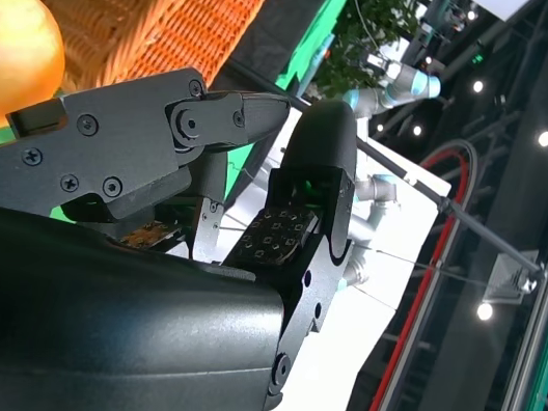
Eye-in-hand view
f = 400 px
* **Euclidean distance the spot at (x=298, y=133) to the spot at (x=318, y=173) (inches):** 0.9
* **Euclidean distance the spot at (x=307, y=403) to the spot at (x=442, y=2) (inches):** 259.7
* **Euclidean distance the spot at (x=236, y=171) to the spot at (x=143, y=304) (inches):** 40.1
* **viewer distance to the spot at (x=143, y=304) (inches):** 2.8
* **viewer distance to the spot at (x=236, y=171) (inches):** 42.6
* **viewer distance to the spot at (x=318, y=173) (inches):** 5.9
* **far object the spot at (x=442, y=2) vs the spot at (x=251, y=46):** spot at (x=442, y=2)
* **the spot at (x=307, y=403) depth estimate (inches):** 76.8
